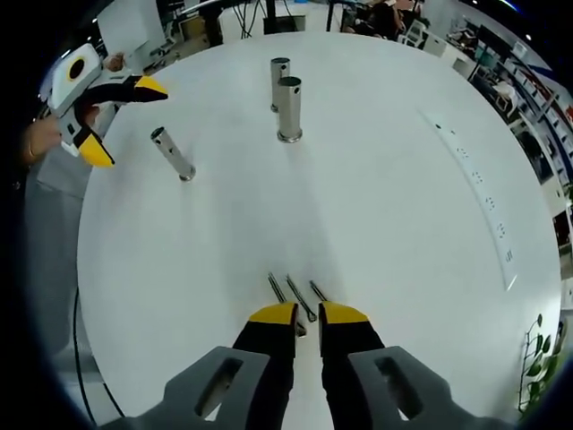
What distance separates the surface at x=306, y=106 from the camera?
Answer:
Maybe 7.9 in.
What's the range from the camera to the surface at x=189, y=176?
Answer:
The surface at x=189, y=176 sits about 6.3 in away.
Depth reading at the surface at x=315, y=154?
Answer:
Estimated at 6.8 in.
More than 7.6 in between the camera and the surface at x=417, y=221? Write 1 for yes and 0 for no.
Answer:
0
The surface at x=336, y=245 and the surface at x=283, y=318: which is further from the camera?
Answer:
The surface at x=336, y=245, I'd say.
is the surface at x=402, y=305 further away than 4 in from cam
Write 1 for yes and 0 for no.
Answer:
1
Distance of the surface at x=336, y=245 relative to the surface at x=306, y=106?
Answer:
Looks like 6.6 in.
